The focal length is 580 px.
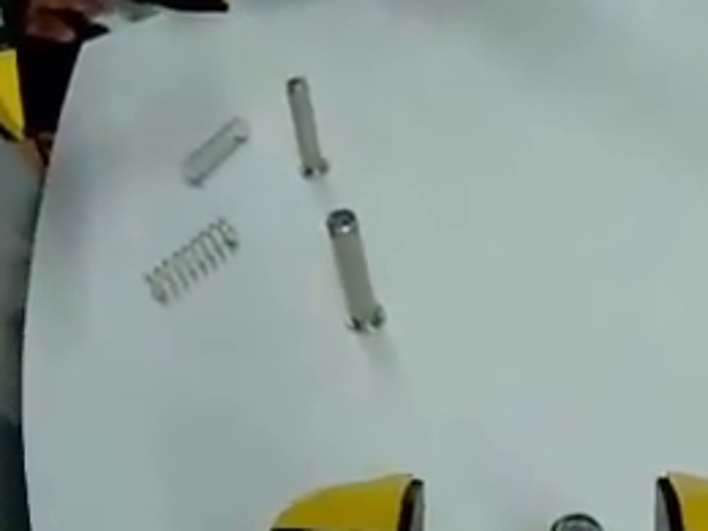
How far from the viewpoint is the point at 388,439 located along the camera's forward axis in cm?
21.0

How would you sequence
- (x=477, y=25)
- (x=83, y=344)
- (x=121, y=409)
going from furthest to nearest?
(x=477, y=25) > (x=83, y=344) > (x=121, y=409)

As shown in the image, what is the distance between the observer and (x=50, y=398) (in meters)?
0.25

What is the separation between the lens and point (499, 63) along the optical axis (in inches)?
15.90

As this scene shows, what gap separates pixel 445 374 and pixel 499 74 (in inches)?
10.02

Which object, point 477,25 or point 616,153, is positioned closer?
point 616,153

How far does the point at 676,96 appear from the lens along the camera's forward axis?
0.35 meters

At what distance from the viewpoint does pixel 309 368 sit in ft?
0.79

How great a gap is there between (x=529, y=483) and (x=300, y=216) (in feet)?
0.60

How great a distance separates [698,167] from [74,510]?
0.37m

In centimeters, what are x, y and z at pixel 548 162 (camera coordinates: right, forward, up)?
(11.0, 31.1, 5.9)

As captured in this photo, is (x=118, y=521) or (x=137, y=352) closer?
(x=118, y=521)

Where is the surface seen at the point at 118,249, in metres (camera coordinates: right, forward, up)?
(-0.139, 0.316, 0.008)

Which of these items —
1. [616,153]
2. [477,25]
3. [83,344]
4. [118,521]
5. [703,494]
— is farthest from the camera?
[477,25]

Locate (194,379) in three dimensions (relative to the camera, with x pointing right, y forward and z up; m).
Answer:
(-0.072, 0.245, -0.049)

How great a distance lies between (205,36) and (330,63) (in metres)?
0.17

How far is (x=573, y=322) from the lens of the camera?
0.23m

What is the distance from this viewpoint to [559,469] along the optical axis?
0.613ft

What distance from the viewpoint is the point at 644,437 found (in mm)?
188

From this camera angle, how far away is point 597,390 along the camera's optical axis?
20.6 centimetres

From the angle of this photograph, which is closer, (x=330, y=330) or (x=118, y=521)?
(x=118, y=521)

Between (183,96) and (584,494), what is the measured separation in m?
0.40

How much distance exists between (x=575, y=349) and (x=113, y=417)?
8.00 inches
